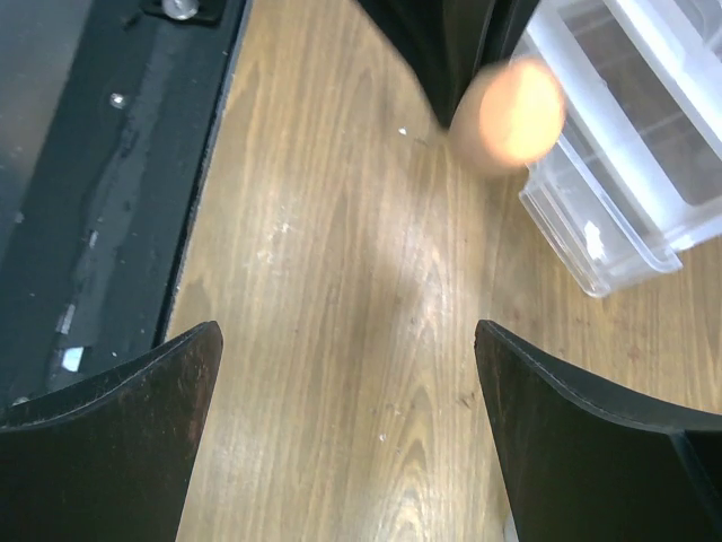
Input: Give the depth of the point at (51, 324) relative to the camera. Answer in a sentence.
Output: The distance between the lens and the point at (51, 324) is 12.3 inches.
Input: Give the depth of the point at (613, 496) relative to the camera. Answer in a sentence.
Output: The distance between the lens and the point at (613, 496) is 2.7 inches.
Input: Give the depth of the point at (24, 60) relative to the camera. Answer in a sentence.
Output: The distance between the lens and the point at (24, 60) is 14.4 inches.
